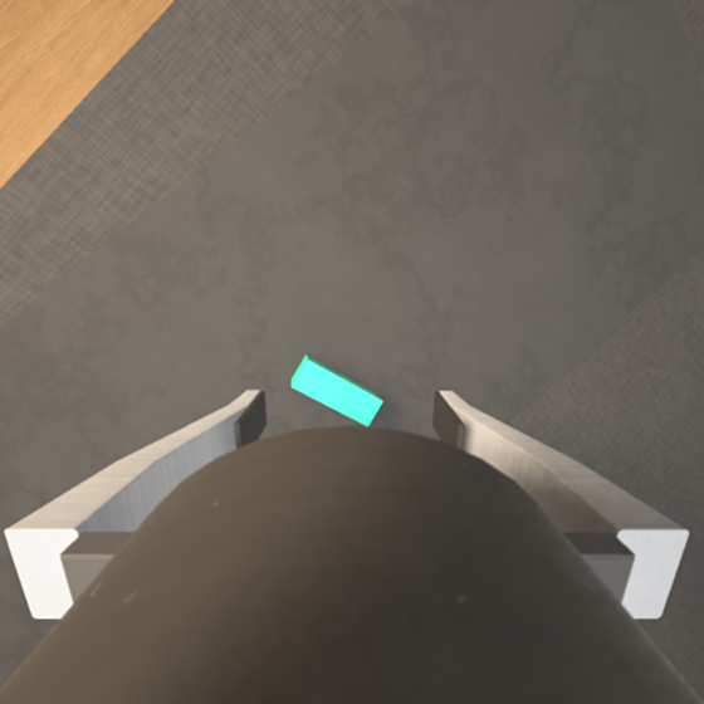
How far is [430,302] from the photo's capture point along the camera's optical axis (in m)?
0.222

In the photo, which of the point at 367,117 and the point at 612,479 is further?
the point at 612,479

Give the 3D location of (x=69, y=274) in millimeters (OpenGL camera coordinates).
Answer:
(-166, 45, -175)

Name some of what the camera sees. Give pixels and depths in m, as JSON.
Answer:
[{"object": "block", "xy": [336, 391], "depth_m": 0.198}]

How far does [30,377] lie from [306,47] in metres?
0.262

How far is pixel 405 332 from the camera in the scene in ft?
0.727

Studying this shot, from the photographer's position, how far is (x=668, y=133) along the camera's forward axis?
24.1cm

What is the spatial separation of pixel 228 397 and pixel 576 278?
0.939 feet

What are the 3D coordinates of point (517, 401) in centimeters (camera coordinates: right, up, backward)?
(13.9, -4.2, -25.0)

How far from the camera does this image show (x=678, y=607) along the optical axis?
0.338 metres

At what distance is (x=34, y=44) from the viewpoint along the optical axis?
65.4 centimetres

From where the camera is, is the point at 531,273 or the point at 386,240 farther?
the point at 531,273

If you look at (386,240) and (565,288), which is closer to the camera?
(386,240)

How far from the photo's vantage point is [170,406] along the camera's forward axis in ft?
0.645

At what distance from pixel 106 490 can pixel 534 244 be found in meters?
0.283

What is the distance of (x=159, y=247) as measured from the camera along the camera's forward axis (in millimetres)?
182

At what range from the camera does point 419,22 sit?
192 millimetres

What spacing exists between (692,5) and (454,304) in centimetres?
29.9
